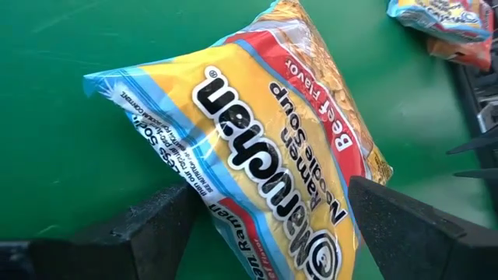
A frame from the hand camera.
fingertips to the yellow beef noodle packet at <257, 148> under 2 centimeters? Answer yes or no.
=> No
